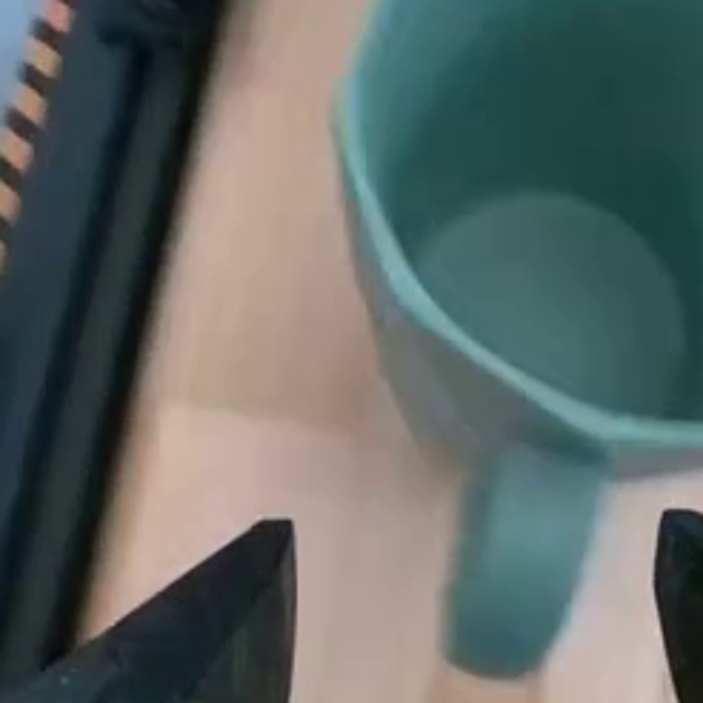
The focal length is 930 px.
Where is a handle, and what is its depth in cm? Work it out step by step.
Pixel: (538, 490)
Endpoints: (485, 676), (547, 453)
Size in the image = sqrt((547 - 485)^2 + (676 - 453)^2) = 231 px
Real size: about 3.2 cm
Depth = focal length * real size / size in the image = 930 * 3.2 / 231 = 12.9 cm
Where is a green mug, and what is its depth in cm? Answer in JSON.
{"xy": [678, 132], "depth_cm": 17.7}
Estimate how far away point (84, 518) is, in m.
0.202
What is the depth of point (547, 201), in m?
0.209
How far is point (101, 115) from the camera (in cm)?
22.0
